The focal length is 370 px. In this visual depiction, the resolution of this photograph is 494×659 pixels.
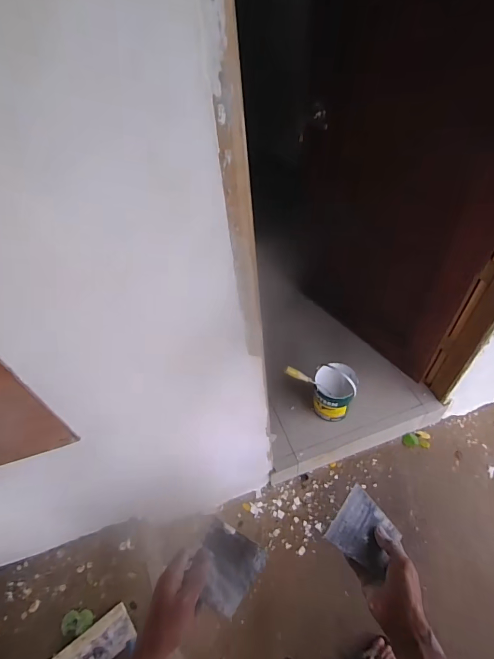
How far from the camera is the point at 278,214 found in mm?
1525

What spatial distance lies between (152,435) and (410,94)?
1.403 metres

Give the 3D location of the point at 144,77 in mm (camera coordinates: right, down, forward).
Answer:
(-229, -558, 858)

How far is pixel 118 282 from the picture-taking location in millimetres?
1207

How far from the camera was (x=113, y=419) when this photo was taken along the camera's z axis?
130.2 cm

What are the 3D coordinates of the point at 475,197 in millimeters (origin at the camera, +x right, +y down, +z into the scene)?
(663, -380, 1082)

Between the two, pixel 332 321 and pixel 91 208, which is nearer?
pixel 91 208

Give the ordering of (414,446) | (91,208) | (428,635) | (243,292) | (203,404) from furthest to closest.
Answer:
(414,446)
(203,404)
(91,208)
(243,292)
(428,635)

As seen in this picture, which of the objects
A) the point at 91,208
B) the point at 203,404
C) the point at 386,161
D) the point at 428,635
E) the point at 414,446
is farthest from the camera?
the point at 414,446

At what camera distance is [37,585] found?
1.162 meters

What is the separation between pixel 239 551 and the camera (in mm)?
513

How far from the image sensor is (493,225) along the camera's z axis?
1.060m

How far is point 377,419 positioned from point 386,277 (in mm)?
607

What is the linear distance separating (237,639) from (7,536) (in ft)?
2.820

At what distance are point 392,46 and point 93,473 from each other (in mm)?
1659

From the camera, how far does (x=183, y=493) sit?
1388mm

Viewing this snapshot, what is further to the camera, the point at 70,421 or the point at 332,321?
the point at 332,321

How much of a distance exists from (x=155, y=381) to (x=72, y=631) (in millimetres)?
808

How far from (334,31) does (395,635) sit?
4.825 ft

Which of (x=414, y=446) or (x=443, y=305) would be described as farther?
(x=414, y=446)

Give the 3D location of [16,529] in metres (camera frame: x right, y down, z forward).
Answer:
(-0.800, 0.698, 1.243)

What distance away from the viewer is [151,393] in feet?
4.466

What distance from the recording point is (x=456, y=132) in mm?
1075
